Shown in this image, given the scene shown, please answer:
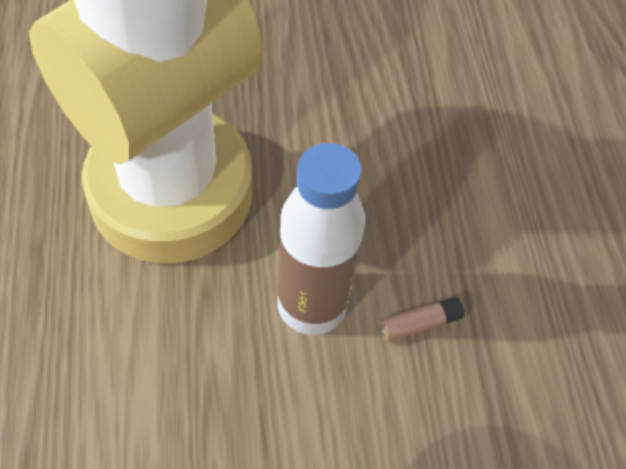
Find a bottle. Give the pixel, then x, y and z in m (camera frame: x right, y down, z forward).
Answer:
(320, 240), at (0.003, 0.003, 0.405)

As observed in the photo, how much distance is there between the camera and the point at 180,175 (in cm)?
47.4

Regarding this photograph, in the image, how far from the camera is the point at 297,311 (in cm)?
47.2

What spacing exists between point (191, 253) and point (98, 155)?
9.1 cm

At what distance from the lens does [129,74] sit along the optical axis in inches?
15.03

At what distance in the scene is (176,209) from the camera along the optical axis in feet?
1.625

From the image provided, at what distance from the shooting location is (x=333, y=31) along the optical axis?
633 mm

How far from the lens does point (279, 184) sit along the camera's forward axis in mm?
553

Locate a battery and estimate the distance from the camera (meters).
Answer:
(421, 319), 0.488 meters

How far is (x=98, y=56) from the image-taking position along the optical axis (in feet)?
1.232

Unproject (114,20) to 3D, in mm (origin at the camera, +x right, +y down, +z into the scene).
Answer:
(-92, -99, 365)

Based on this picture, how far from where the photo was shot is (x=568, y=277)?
0.525m

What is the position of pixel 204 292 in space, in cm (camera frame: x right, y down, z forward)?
(-7.0, 3.7, 50.4)
